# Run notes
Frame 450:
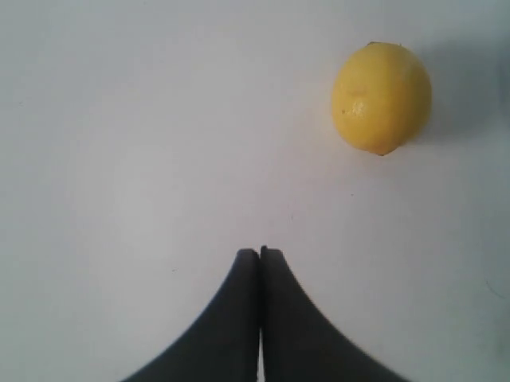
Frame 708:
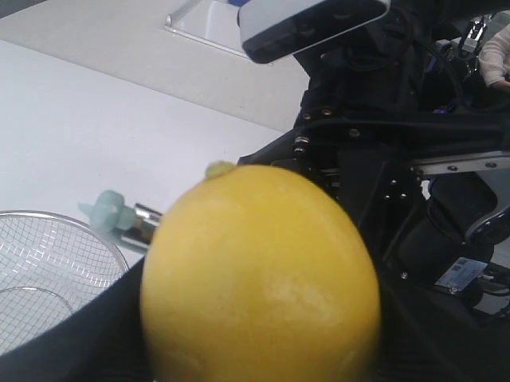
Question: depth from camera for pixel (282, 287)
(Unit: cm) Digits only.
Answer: 7.5

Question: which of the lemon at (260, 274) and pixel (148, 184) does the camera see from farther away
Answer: pixel (148, 184)

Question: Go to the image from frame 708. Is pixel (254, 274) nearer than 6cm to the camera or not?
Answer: no

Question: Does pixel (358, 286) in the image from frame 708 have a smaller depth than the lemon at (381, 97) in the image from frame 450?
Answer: yes

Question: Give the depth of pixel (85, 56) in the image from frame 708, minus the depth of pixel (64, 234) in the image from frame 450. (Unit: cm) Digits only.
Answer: 54.4

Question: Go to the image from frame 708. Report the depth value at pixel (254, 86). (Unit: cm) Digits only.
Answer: 91.2

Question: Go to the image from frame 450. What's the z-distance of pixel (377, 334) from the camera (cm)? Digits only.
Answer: 26.5

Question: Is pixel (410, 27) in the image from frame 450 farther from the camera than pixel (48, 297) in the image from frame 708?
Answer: no

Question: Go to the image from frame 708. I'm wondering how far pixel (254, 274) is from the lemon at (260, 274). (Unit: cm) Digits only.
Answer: 0.1

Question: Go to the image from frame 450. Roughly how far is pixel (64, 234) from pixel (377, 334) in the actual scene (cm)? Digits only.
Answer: 22.3

